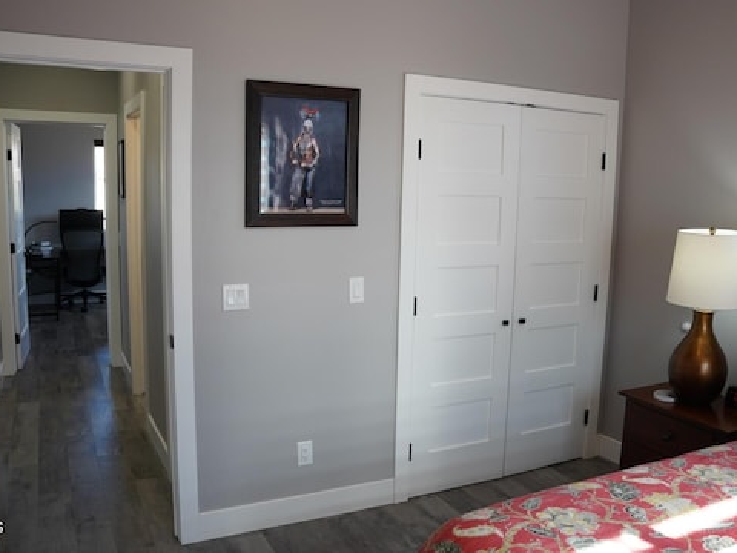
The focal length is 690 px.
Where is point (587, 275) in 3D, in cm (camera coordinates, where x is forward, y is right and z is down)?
(383, 123, 0)

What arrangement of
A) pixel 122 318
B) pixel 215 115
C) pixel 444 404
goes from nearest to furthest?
1. pixel 215 115
2. pixel 444 404
3. pixel 122 318

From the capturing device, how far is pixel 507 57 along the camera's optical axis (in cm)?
340

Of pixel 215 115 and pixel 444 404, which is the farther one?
pixel 444 404

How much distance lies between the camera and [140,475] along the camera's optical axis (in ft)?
12.4

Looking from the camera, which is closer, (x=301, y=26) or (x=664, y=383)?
(x=301, y=26)

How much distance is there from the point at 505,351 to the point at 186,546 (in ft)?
5.94

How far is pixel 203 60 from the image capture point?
9.19ft

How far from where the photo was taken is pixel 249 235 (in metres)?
2.97

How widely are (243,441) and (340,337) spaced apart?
631 mm

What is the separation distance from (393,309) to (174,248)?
106cm

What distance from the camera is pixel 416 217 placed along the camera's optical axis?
3.27m

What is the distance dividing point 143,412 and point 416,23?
3.21m

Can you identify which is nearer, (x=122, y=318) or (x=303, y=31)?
(x=303, y=31)

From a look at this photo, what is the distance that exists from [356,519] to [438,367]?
825mm

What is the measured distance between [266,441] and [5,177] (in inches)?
148

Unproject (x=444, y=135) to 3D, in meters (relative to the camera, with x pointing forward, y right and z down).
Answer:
(3.30, 0.37, -0.68)

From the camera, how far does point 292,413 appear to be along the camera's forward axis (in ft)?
10.4

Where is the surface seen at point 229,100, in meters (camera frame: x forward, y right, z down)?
(2.86, -0.57, -0.72)

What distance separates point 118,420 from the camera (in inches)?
184

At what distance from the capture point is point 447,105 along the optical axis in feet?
10.8

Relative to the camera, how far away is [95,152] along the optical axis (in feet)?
29.4

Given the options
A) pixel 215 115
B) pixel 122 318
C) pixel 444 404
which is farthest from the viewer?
pixel 122 318
